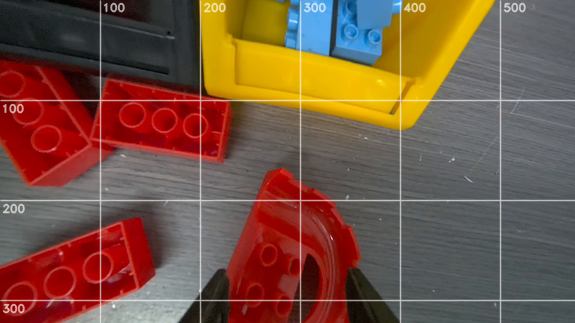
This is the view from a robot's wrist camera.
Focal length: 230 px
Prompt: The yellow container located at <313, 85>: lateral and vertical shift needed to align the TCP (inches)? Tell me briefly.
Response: The offset is 0.5 in to the right and 2.4 in up.

